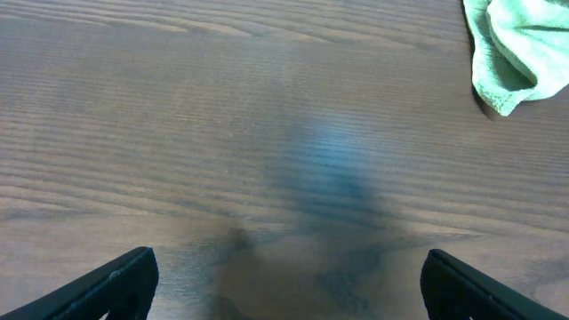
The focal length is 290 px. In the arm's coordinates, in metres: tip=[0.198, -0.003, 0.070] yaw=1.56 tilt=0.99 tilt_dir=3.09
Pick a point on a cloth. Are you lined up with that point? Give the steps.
Cloth: at (518, 27)
Where the gripper would land if it went straight down: (276, 290)
Offset right in the picture ≈ 0.246 m
Offset up in the picture ≈ 0.253 m
Picture right, in the arm's axes = (cos(yaw), sin(yaw)) = (cos(1.56), sin(1.56)) = (0.011, 1.000)
Picture up, in the arm's axes = (-sin(yaw), cos(yaw)) = (-1.000, 0.011)
Move = offset right × picture right + offset up × picture up = 0.246 × (0.011, 1.000) + 0.253 × (-1.000, 0.011) = (-0.250, 0.249) m
New position = tip + move = (0.198, -0.003) + (-0.250, 0.249) = (-0.052, 0.246) m
Distance to move = √((-0.250)² + 0.249²) = 0.353 m
Lined up (within 0.02 m)? 0.353 ≥ 0.02, so no
